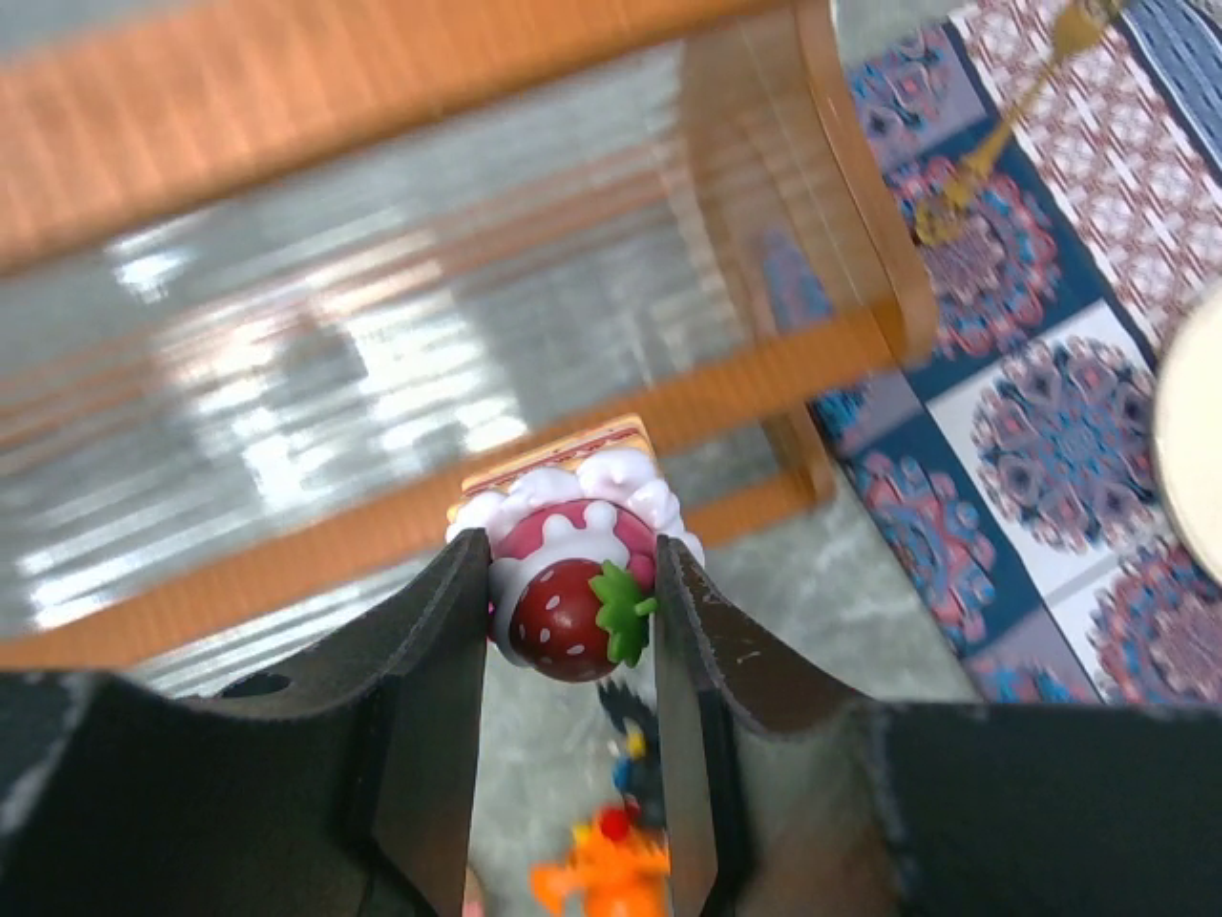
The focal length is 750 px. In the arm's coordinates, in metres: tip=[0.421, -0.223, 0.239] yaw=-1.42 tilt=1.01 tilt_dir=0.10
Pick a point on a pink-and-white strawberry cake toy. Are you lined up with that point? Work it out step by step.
Pink-and-white strawberry cake toy: at (575, 530)
Spot straight below the gripper: (578, 552)
Error right in the image ≈ 0.000 m
Error up in the image ≈ 0.004 m
Image right, in the arm's axes = (cos(yaw), sin(yaw)) = (cos(-1.42), sin(-1.42)) = (0.150, -0.989)
Image up, in the arm's axes = (-sin(yaw), cos(yaw)) = (0.989, 0.150)
Move = error right · image right + error up · image up = 0.000 · (0.150, -0.989) + 0.004 · (0.989, 0.150) = (0.004, 0.001) m
Target = tip + move = (0.421, -0.223) + (0.004, 0.001) = (0.425, -0.222) m
Distance to move = √(0.004² + 0.001²) = 0.004 m
Lined up (within 0.02 m)? 0.004 < 0.02, so yes
